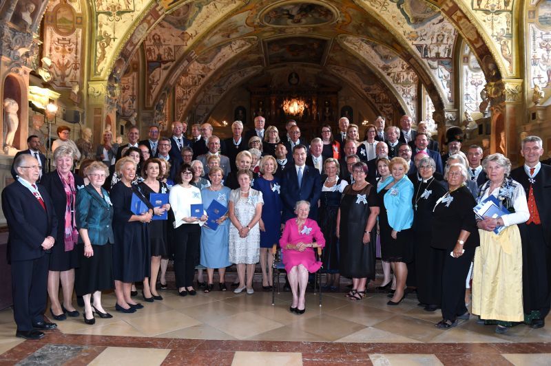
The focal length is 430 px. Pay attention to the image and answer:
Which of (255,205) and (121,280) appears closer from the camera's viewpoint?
(121,280)

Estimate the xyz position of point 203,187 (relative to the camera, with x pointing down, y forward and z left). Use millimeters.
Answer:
(64, 6113, 1027)

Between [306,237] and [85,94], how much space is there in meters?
9.54

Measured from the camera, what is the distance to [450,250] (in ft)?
15.0

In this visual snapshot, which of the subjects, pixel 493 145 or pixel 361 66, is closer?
pixel 493 145

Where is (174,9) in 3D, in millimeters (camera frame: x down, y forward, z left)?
(-5533, 13688, 3223)

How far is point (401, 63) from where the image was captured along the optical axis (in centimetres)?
2175

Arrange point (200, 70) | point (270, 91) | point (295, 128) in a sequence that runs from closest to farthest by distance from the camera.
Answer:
point (295, 128) → point (200, 70) → point (270, 91)

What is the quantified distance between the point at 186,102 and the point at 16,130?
43.5 ft

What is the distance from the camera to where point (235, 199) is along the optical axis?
233 inches

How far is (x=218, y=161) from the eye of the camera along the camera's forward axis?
6.24m

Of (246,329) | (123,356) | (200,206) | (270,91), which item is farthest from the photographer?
(270,91)

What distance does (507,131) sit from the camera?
1302 cm

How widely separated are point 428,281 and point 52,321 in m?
4.30

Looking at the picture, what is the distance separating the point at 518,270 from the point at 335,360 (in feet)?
7.23

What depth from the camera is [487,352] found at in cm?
394

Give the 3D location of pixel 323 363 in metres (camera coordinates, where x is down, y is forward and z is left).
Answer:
(1.53, 3.63, -0.41)

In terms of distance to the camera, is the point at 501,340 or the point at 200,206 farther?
the point at 200,206

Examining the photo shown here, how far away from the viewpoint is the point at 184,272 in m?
5.85

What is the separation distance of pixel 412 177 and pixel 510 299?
2.02 m

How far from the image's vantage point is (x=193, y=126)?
912 centimetres

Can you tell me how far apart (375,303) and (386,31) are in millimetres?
13948

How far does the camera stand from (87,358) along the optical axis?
12.2ft
